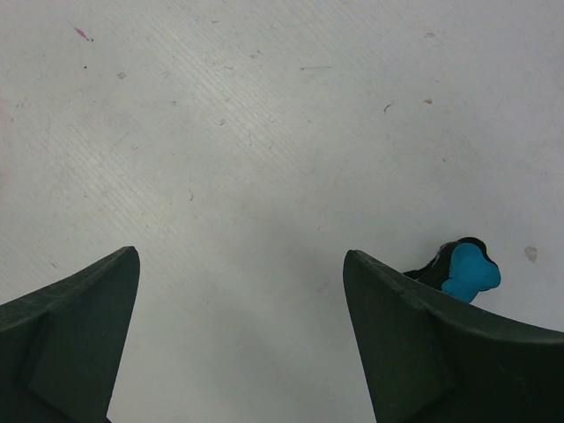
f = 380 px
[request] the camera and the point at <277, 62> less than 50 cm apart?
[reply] yes
